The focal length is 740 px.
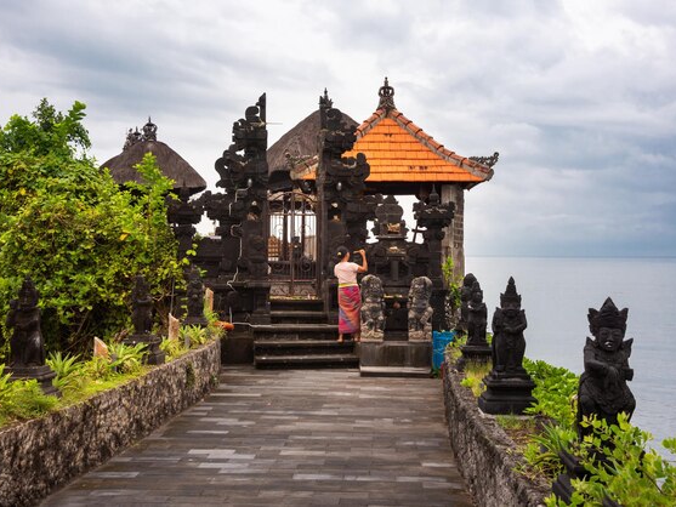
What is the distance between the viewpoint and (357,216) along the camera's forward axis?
17107mm

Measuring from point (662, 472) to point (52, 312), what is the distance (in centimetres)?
1269

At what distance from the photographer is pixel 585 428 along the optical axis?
4.19 m

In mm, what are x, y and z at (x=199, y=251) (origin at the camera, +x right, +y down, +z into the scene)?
(-3043, -40, 16205)

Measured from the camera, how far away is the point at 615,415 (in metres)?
4.12

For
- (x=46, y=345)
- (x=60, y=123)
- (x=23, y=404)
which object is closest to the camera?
(x=23, y=404)

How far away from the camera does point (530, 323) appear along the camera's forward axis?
7270 cm

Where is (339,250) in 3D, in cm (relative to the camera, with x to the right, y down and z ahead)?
(2, -6, 1452)

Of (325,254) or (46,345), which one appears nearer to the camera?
(46,345)

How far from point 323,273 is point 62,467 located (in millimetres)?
10675

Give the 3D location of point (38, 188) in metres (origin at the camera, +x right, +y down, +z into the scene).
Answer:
(-5.81, -1.26, 14.31)

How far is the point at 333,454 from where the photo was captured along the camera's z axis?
8.00 metres

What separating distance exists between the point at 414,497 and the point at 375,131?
59.0ft

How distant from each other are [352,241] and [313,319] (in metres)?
2.16

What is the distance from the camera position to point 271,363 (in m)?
14.3

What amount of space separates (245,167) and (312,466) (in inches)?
398

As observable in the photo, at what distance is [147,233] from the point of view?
1486 centimetres

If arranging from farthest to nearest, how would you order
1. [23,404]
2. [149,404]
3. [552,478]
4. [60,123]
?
[60,123], [149,404], [23,404], [552,478]

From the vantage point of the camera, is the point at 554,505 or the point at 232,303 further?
the point at 232,303

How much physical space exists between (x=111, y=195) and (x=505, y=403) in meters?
10.5

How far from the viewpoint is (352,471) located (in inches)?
288

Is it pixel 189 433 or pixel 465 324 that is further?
pixel 465 324

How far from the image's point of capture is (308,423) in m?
9.55
